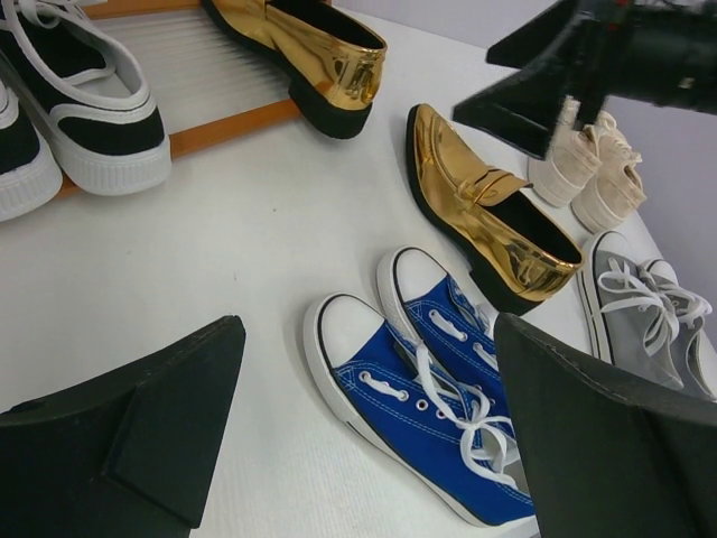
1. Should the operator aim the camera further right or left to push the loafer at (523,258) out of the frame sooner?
left
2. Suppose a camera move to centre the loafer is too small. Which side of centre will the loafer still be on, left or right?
right
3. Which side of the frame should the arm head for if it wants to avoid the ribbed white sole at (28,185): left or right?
right
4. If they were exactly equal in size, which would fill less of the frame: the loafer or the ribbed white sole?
the loafer
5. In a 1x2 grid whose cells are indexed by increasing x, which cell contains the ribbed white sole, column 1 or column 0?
column 0
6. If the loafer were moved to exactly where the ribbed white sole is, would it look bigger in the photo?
yes
